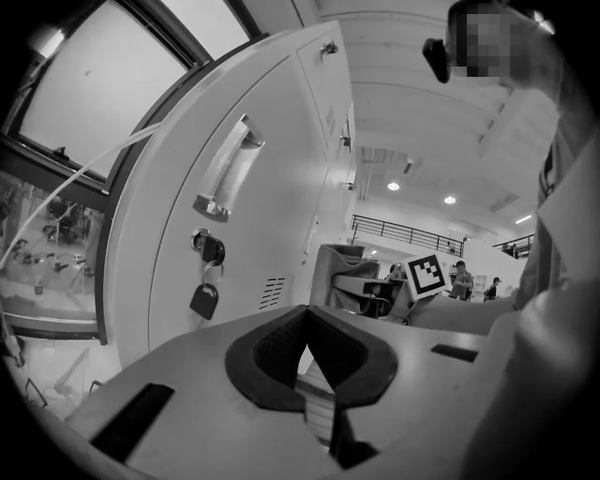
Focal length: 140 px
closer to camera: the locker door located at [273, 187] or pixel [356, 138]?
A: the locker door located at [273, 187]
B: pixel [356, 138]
A
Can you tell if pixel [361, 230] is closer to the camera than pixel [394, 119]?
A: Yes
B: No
B
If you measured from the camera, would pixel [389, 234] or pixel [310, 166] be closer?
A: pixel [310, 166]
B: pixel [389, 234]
A
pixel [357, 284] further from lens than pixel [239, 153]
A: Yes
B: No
A
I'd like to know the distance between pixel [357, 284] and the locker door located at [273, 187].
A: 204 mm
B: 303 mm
A
